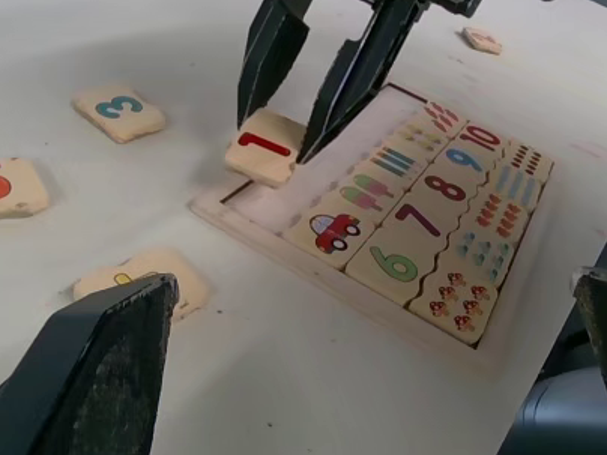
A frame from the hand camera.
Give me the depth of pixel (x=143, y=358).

86 mm

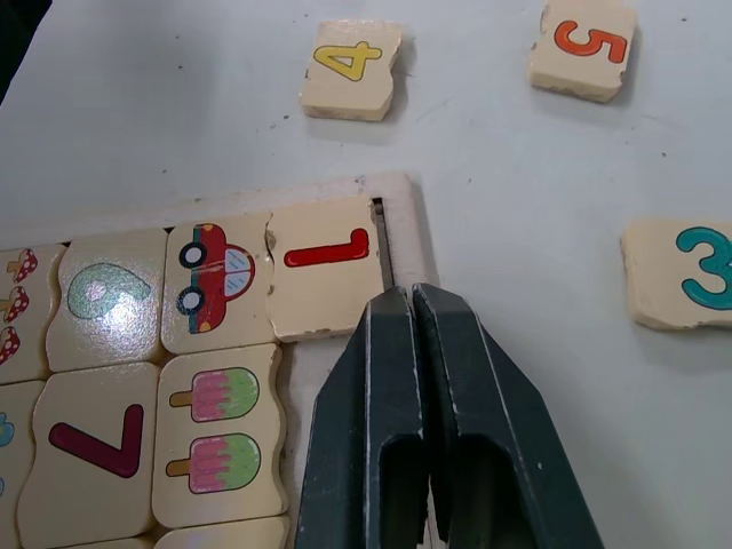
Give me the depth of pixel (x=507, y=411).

63 mm

